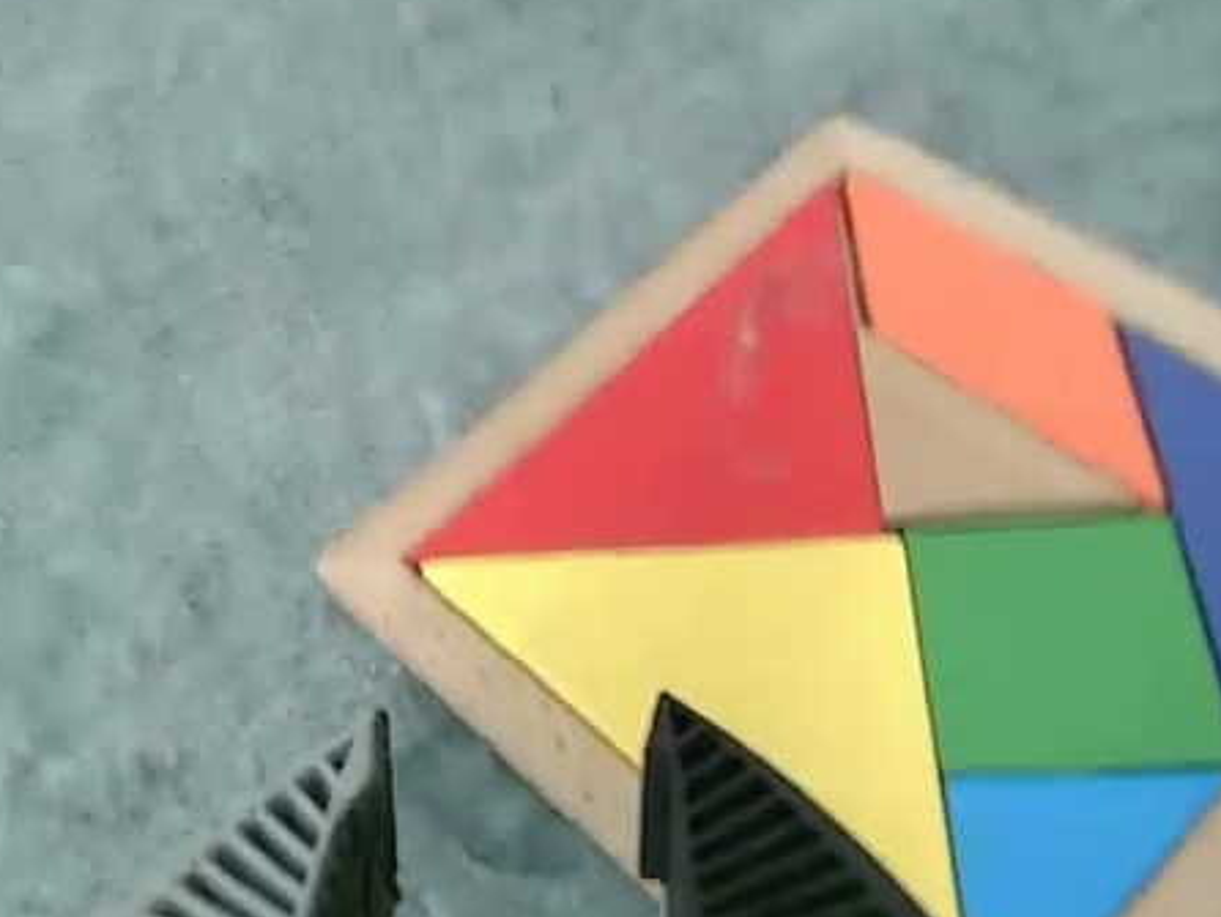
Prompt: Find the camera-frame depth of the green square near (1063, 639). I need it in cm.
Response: Close to 16.4 cm.

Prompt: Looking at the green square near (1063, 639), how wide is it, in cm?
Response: 3.6 cm wide.

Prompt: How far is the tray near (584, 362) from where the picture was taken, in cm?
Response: Roughly 19.8 cm from the viewpoint.

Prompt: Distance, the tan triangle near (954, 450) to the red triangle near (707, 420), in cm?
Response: I'd say 3.6 cm.

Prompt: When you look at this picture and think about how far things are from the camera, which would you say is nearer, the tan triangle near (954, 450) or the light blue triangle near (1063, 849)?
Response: The light blue triangle, I think.

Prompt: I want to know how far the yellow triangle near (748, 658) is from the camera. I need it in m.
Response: Approximately 0.170 m.

